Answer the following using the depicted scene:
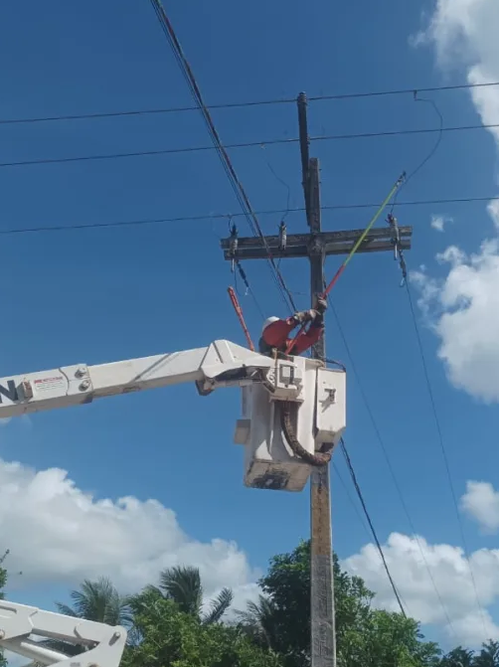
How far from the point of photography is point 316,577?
413 inches

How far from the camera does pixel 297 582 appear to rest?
22.4m

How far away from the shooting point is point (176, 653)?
18.4 metres

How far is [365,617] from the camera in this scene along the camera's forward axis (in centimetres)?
2006

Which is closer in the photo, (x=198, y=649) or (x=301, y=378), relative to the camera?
(x=301, y=378)

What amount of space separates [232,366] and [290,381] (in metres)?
0.47

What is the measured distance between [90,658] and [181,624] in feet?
48.8

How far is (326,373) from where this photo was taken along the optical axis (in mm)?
6306

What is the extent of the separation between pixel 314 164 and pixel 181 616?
12.1 m

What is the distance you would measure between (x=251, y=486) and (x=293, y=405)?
2.25ft

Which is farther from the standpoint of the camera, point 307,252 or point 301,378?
point 307,252

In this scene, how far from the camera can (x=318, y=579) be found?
34.3 feet

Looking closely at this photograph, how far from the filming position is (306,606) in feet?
73.2

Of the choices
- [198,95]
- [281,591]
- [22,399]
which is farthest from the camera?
[281,591]

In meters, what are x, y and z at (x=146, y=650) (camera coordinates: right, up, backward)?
(-2.30, -7.08, -18.51)

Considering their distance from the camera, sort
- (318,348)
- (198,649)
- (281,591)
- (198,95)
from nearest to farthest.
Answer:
(198,95) < (318,348) < (198,649) < (281,591)

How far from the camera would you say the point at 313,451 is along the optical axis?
6024 mm

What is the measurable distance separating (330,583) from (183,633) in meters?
9.29

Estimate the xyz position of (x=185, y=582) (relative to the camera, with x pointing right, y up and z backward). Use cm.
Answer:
(-205, -792, -2653)

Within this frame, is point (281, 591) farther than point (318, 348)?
Yes

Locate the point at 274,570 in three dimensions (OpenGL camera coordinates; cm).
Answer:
(69, -651, -2281)

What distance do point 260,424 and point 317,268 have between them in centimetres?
693

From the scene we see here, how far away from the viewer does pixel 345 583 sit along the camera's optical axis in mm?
21250
